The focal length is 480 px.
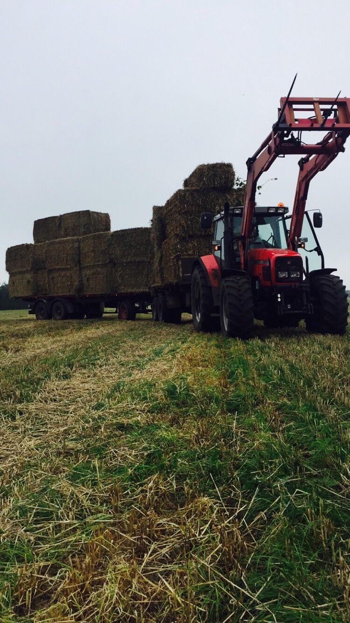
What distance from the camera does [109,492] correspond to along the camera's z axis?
8.08ft

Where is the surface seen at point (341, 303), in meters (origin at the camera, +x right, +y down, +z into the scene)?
(2.87, -0.14, 8.31)

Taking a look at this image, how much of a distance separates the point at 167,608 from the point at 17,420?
2635mm

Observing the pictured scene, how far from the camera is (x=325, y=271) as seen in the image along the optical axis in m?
8.82

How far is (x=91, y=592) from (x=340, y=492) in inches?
47.2

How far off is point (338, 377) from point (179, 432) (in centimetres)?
198

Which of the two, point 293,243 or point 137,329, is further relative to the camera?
point 137,329

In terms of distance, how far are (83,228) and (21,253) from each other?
11.1 feet

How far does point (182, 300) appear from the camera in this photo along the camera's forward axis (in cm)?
1417

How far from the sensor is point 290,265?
833 cm

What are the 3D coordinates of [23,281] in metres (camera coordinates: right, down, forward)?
(-6.78, -1.34, 21.48)

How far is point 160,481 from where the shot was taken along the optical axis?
2465mm

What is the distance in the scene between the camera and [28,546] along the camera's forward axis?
2018 mm

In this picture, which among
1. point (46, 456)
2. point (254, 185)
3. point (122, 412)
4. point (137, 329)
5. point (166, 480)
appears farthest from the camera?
point (137, 329)

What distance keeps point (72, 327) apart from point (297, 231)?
7822mm

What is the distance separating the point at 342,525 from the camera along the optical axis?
1.98 m

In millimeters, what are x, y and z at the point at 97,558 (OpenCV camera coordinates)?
(-300, 958, 1869)

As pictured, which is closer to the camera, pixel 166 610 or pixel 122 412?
pixel 166 610

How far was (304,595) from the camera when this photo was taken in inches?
61.1

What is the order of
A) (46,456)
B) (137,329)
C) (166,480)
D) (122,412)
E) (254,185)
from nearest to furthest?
(166,480) → (46,456) → (122,412) → (254,185) → (137,329)

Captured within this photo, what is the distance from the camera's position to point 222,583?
1650mm

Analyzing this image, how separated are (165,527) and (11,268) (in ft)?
70.9

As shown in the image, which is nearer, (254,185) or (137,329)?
(254,185)
